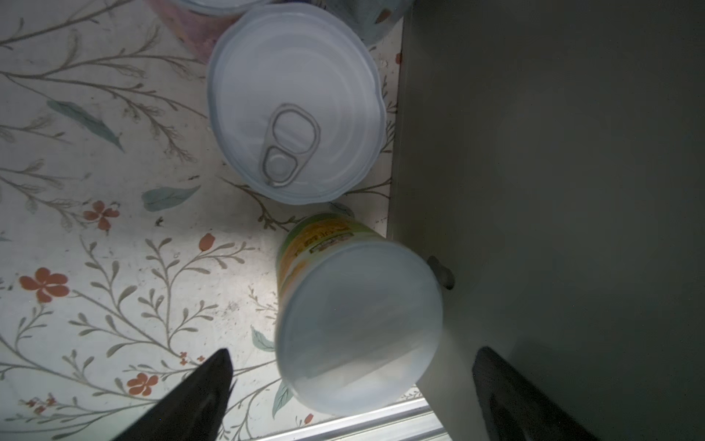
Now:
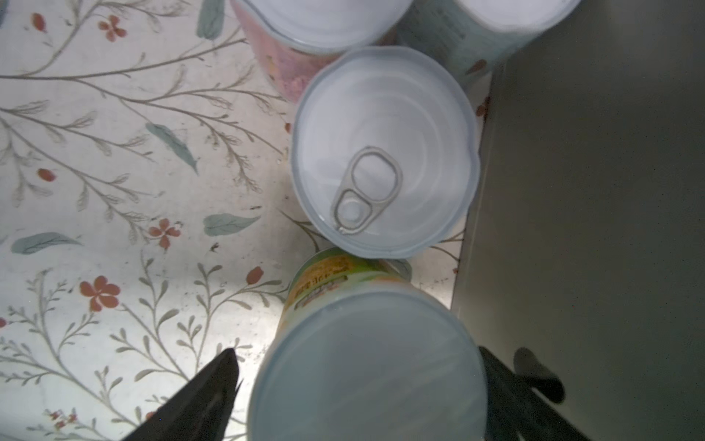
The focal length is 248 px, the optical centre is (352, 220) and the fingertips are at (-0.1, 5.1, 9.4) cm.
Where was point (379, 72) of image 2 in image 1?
[283, 29]
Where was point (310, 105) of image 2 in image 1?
[221, 67]
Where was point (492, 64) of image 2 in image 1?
[398, 11]
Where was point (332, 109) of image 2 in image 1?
[243, 70]
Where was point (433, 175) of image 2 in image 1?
[347, 124]
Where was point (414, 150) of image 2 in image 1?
[327, 103]
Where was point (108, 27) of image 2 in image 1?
out of view
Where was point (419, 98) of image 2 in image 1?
[325, 53]
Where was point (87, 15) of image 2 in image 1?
out of view
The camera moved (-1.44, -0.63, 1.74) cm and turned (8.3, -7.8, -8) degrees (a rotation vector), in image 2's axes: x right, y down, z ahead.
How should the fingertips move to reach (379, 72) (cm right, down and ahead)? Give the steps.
In image 1: (283, 29)
Lens distortion: small
Corrected for the turn = (283, 29) rotated by (-8.3, 7.8, 8) degrees = (344, 79)
Disparity in x = 344 - 379 = -35 px
Pixels from centre = 344 - 352 = -8 px
Depth = (focal length · move right - pixels from centre · move ahead) / disparity = (248 · (-1.44) - (-8) · 1.74) / (-35) = (-357.12 - (-13.92)) / (-35) = -343.2 / (-35) = 9.8 cm
Right of the camera ≈ 1.1 cm
Down from the camera ≈ -5.5 cm
From the fingertips = (right, down, depth) - fingertips = (1.1, -5.5, 9.8) - (-0.1, 5.1, 9.4) = (1.2, -10.6, 0.4) cm
If I closed now, would that point be between the fingertips? no
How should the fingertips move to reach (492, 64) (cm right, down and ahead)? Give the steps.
In image 1: (398, 11)
Lens distortion: small
Corrected for the turn = (398, 11) rotated by (-8.3, 7.8, 8) degrees = (452, 69)
Disparity in x = 452 - 492 = -40 px
Pixels from centre = 452 - 352 = 100 px
Depth = (focal length · move right - pixels from centre · move ahead) / disparity = (248 · (-1.44) - 100 · 1.74) / (-40) = (-357.12 - 174) / (-40) = -531.12 / (-40) = 13.3 cm
Right of the camera ≈ 7.5 cm
Down from the camera ≈ -7.9 cm
From the fingertips = (right, down, depth) - fingertips = (7.5, -7.9, 13.3) - (-0.1, 5.1, 9.4) = (7.6, -13.0, 3.9) cm
If I closed now, would that point be between the fingertips? no
